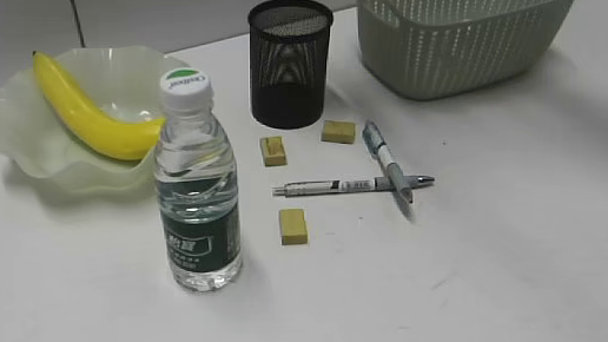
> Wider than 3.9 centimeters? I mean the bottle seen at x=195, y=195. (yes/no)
yes
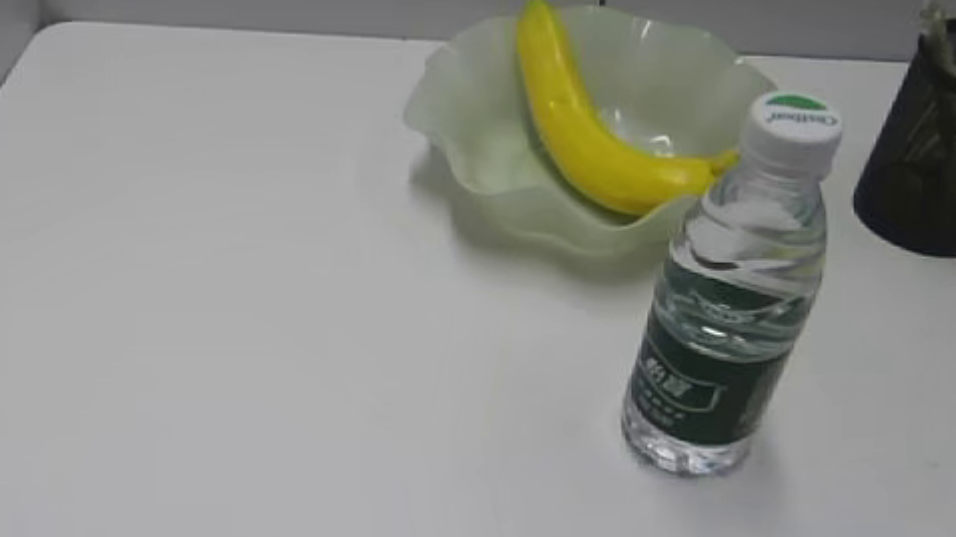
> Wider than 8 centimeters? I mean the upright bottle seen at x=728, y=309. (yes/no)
no
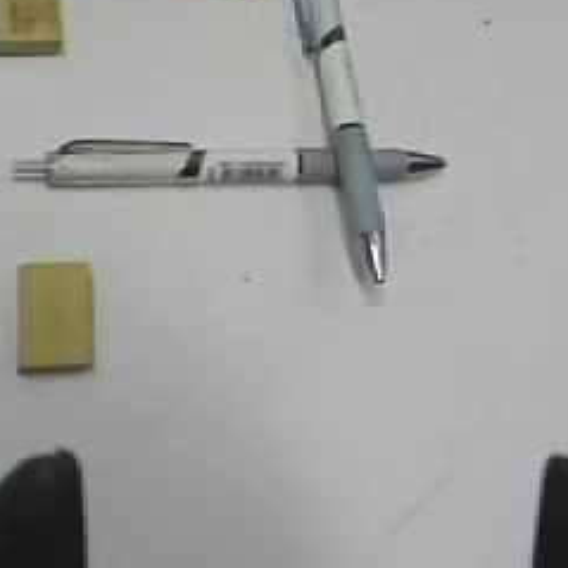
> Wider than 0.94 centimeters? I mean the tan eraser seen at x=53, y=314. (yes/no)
yes
